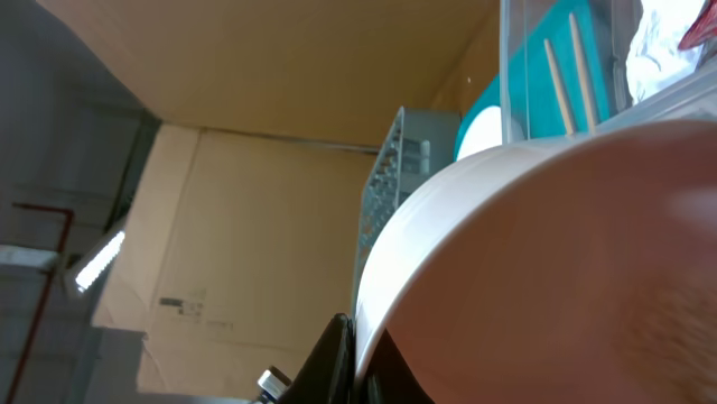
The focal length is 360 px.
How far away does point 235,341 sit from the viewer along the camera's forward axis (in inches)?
40.17

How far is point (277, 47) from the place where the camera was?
703 mm

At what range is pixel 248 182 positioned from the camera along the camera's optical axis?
1085 millimetres

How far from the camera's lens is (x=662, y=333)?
11.7cm

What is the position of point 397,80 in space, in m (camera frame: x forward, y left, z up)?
(0.773, -0.089, 0.255)

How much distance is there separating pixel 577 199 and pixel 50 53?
2.974 metres

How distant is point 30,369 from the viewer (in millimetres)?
2130

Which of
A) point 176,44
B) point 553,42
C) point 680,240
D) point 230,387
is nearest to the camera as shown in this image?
point 680,240

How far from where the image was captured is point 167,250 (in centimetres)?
100.4

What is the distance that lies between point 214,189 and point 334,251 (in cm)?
40.1

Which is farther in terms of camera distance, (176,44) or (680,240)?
(176,44)

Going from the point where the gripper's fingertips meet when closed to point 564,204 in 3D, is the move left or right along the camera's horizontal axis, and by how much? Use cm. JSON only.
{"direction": "right", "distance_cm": 6.5}

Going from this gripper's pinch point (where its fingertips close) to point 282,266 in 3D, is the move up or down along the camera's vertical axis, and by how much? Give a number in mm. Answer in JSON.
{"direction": "down", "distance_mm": 162}

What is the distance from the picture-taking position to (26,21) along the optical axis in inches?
83.49

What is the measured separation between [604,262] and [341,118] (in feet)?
2.911

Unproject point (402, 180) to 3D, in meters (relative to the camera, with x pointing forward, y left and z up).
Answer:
(0.582, -0.076, 0.032)

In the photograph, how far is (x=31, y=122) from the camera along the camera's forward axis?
2153 mm

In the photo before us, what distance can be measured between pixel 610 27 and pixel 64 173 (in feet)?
8.979

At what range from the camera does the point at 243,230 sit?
1.065 metres

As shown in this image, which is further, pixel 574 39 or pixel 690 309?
pixel 574 39

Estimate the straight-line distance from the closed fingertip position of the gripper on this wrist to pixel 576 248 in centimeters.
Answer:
8.1

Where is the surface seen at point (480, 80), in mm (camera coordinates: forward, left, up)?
(565, -194, 187)

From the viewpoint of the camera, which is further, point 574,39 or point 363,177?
point 363,177

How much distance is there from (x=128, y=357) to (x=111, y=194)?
1.032 meters

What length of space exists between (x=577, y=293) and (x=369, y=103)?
803 millimetres

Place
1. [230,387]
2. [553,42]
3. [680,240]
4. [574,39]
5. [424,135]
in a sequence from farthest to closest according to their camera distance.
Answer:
[230,387] → [424,135] → [553,42] → [574,39] → [680,240]

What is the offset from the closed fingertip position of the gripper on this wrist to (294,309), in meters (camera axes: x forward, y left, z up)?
(0.977, 0.180, -0.286)
